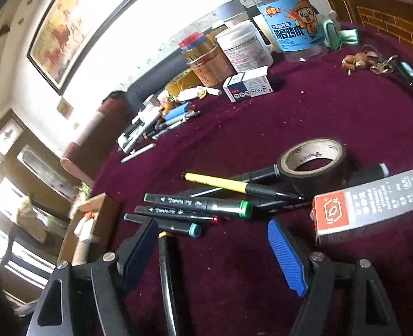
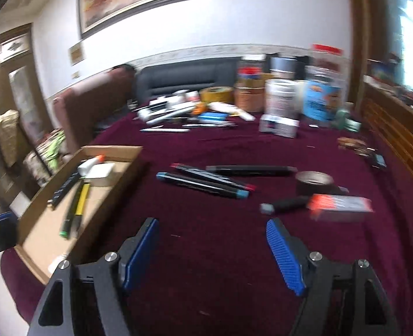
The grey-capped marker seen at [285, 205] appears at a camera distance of 8.7 inches.
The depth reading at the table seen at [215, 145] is 14.9 inches.
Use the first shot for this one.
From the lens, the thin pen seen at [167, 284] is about 5.3 inches away.
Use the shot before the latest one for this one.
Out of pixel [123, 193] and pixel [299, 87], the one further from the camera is pixel [123, 193].
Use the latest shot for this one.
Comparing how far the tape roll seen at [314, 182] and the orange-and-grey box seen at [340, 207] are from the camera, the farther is the tape roll.
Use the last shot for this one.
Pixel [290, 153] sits 13.1 inches from the camera.
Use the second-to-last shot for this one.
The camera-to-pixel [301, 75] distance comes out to 9.0 inches.
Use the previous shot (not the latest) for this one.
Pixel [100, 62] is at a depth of 55.3 inches.
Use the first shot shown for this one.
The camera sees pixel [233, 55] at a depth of 11.6 inches.
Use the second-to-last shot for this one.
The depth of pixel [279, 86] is 9.6 inches.
